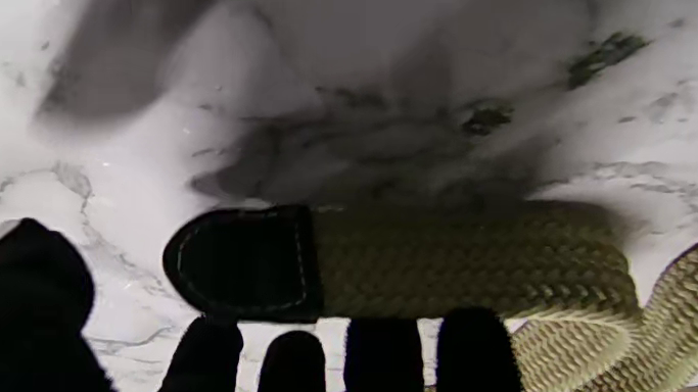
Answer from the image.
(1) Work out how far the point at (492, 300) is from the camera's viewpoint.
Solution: 0.139 meters
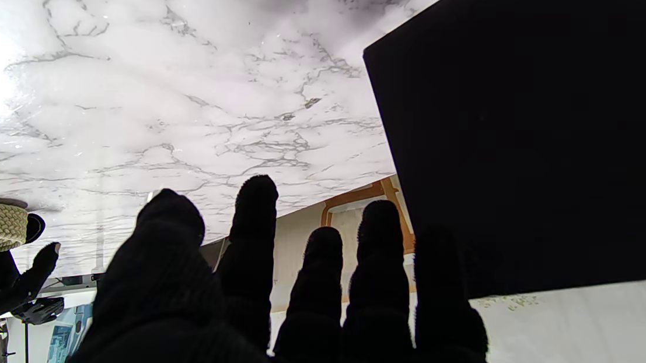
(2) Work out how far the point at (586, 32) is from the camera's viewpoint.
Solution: 0.132 meters
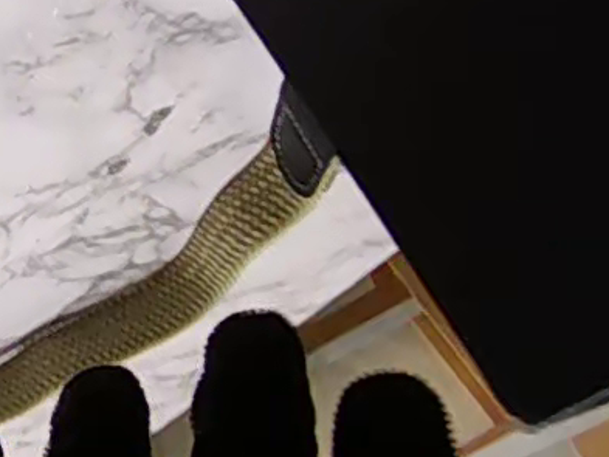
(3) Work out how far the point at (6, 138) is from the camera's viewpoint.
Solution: 0.257 meters
